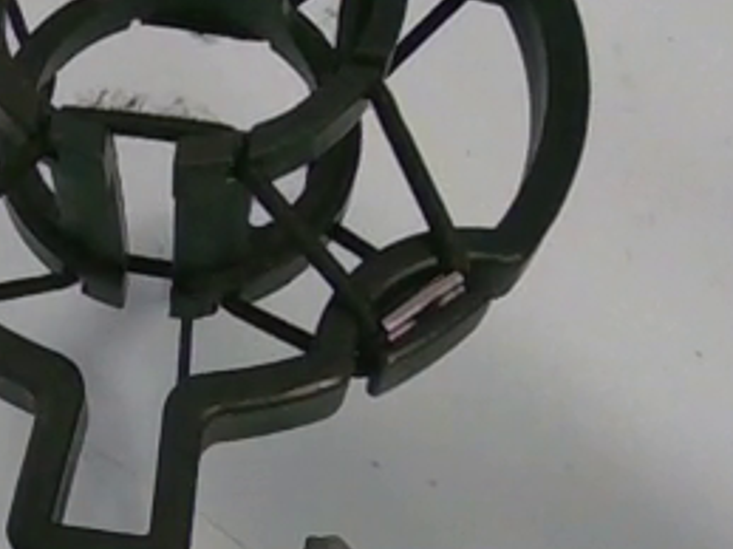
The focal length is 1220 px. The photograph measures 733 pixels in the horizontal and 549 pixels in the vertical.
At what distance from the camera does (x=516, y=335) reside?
1.129 ft

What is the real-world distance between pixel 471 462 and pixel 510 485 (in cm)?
1.2

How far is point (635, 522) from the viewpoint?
1.090 feet

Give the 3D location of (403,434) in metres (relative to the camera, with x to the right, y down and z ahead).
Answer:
(0.009, 0.044, 0.333)

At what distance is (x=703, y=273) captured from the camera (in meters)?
0.355

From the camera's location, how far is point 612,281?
0.352 m

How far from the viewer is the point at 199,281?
0.149 meters

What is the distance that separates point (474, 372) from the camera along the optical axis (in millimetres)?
340

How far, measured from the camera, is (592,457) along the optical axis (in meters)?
0.336

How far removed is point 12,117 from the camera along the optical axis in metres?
0.141

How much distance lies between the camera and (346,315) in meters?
0.144

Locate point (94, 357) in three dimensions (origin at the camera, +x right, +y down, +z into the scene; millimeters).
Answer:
(-75, 23, 328)

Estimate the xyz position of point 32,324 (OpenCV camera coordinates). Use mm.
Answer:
(-93, 13, 330)
